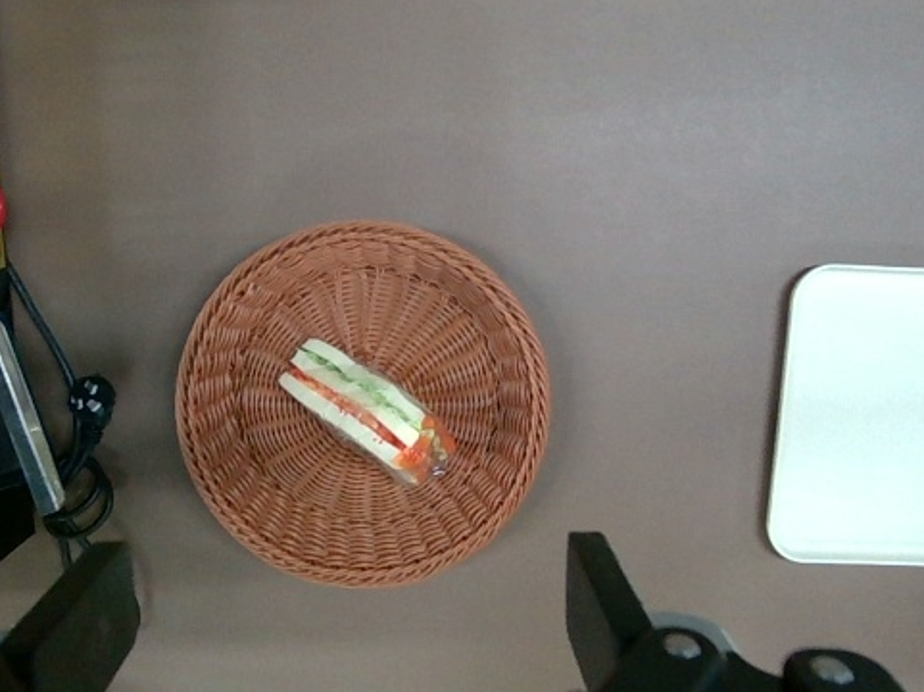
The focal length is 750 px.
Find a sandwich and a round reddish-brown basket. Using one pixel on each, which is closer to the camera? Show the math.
Sandwich: at (367, 408), depth ~ 54.0 cm
Round reddish-brown basket: at (221, 441), depth ~ 60.6 cm
Compare the depths: 54.0 < 60.6
Closer to the camera: sandwich
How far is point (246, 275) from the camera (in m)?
0.57
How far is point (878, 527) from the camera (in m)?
0.66
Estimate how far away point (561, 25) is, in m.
0.61
